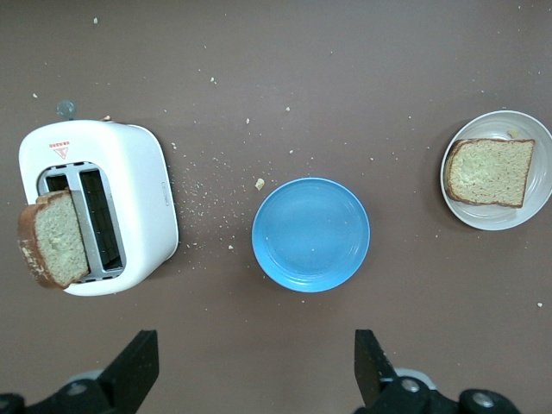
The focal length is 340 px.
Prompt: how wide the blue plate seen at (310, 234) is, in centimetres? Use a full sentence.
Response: The physical width of the blue plate seen at (310, 234) comes out to 20.0 cm.

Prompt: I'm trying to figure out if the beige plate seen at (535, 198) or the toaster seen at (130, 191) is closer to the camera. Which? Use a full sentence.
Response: Of the two, the beige plate seen at (535, 198) and the toaster seen at (130, 191), the one nearest the camera is the toaster.

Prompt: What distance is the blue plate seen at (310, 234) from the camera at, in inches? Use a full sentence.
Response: The distance from the camera to the blue plate seen at (310, 234) is 22.8 in.

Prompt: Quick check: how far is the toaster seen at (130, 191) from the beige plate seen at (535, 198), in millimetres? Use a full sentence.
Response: The toaster seen at (130, 191) and the beige plate seen at (535, 198) are 642 mm apart.

